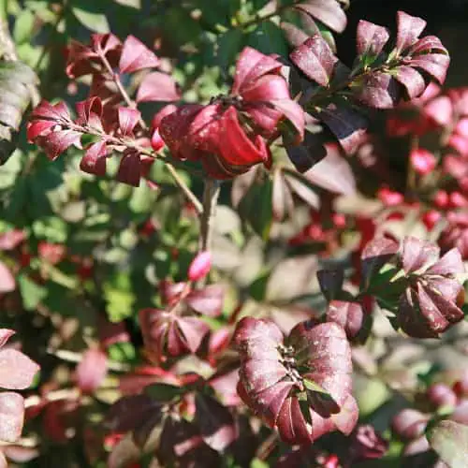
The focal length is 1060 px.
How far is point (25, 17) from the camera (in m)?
0.68
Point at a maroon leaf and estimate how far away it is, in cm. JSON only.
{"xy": [214, 422], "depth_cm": 62.5}
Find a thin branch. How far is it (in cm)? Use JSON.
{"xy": [144, 127], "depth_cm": 57.0}
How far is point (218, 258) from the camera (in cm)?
74.1
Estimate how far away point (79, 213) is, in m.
0.75
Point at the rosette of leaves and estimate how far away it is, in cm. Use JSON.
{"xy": [367, 75], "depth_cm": 53.1}
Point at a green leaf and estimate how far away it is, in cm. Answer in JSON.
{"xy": [164, 392], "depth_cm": 63.7}
